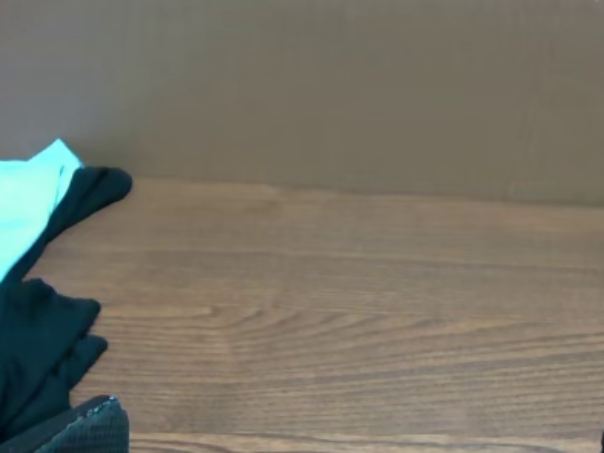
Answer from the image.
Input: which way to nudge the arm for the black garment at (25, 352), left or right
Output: left
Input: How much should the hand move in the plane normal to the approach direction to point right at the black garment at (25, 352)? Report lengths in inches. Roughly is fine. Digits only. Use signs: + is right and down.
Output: -8, 5
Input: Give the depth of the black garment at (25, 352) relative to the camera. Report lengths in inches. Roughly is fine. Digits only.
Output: 12
